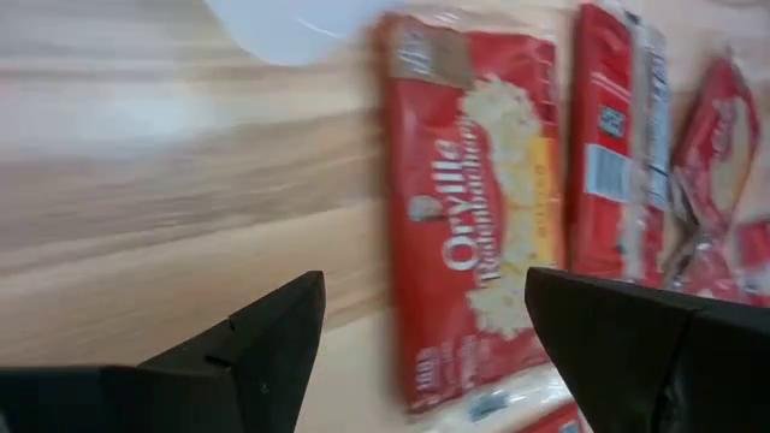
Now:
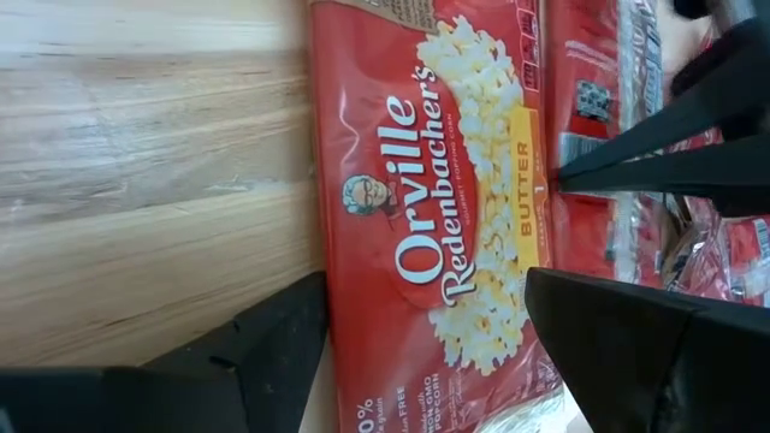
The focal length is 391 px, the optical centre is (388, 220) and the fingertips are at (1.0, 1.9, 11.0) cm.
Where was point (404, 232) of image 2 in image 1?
[450, 234]
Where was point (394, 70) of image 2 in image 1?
[443, 119]
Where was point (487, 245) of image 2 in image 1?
[511, 244]
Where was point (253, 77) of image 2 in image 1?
[344, 130]
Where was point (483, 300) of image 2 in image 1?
[507, 284]
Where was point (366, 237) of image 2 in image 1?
[423, 238]
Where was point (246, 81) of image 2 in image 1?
[338, 133]
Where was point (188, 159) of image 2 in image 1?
[292, 188]
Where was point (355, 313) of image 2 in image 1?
[412, 290]
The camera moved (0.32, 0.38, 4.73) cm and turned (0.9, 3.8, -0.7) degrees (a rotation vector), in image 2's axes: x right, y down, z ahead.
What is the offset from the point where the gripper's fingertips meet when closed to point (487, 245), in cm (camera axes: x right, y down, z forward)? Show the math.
Same point in image 1: (511, 244)
Lens distortion: small
Without the rotation = (511, 244) rotated by (-0.9, -3.8, 0.7) degrees = (483, 251)
Disparity in y = 251 − 245 = 6 px, too small to triangulate
Estimated depth ≈ 13.7 cm
Right of the camera = (x − centre x) × depth / focal length = (487 − 388) × 13.7 / 391 = 3.5 cm
Down from the camera = (y − centre y) × depth / focal length = (245 − 220) × 13.7 / 391 = 0.9 cm
From the fingertips = (right, down, depth) − fingertips = (3.5, 0.9, 13.7) − (1.0, 1.9, 11.0) = (2.5, -1.0, 2.7) cm
Would closing now pinch that exact spot? no
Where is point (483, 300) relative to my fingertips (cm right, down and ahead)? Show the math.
Same point in image 1: (507, 284)
Lens distortion: small, but the parallax is too slight for a reliable depth
Estimated depth ≈ 13.4 cm
Right of the camera = (x − centre x) × depth / focal length = (483 − 388) × 13.4 / 391 = 3.3 cm
Down from the camera = (y − centre y) × depth / focal length = (300 − 220) × 13.4 / 391 = 2.7 cm
From the fingertips = (right, down, depth) − fingertips = (3.3, 2.7, 13.4) − (1.0, 1.9, 11.0) = (2.3, 0.8, 2.4) cm
Would closing now pinch that exact spot? no
